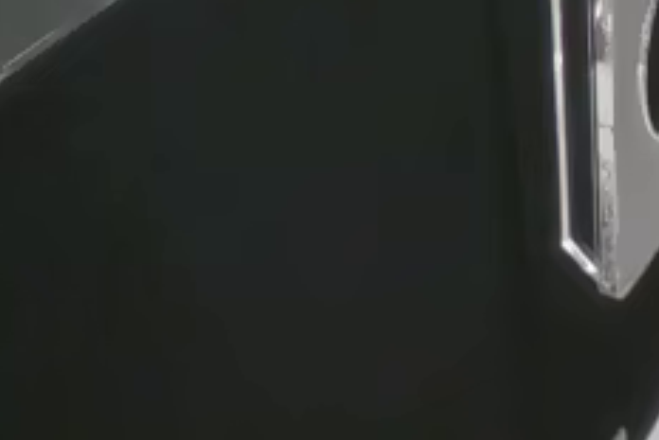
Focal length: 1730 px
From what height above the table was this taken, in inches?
11.5
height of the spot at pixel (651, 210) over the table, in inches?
7.1
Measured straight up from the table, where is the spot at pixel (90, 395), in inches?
0.0
